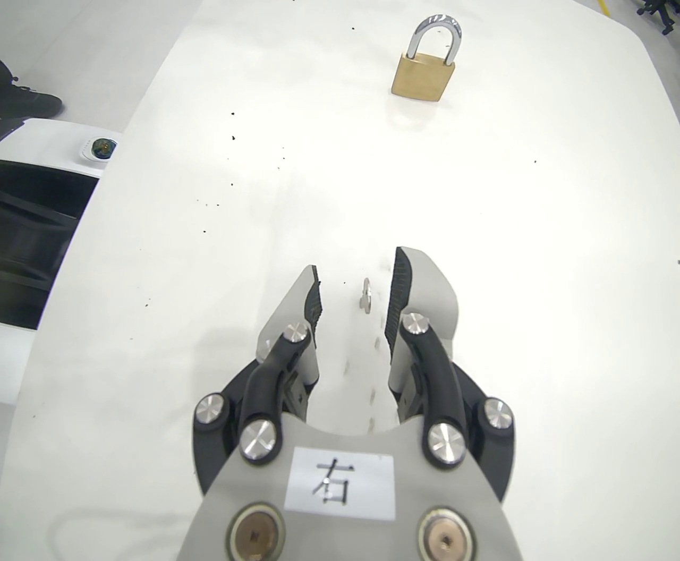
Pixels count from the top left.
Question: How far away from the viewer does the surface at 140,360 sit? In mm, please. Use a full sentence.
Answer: The depth of the surface at 140,360 is 144 millimetres.

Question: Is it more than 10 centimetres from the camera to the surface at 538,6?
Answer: Yes.

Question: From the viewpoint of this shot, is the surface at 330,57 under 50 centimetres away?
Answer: Yes.

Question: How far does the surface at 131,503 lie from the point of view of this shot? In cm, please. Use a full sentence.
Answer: Measured from the camera, the surface at 131,503 is 12.2 centimetres away.

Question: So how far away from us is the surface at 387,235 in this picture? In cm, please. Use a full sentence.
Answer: The distance between the lens and the surface at 387,235 is 18.0 centimetres.

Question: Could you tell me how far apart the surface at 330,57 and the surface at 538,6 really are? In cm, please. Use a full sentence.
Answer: As the crow flies, the surface at 330,57 to the surface at 538,6 is 31.9 centimetres.

